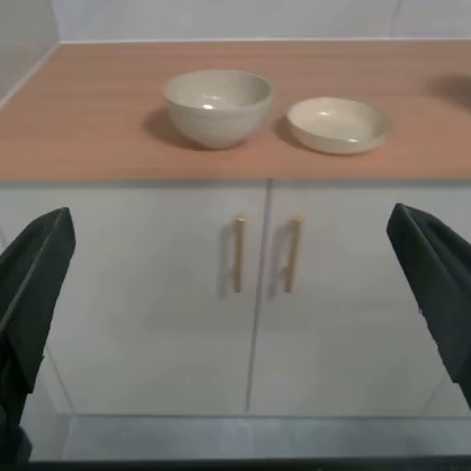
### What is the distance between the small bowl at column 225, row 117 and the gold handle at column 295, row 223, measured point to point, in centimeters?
approx 17.6 centimeters

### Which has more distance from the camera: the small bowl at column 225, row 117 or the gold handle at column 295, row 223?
The gold handle is further.

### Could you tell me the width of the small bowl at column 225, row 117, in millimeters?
Roughly 118 millimeters.

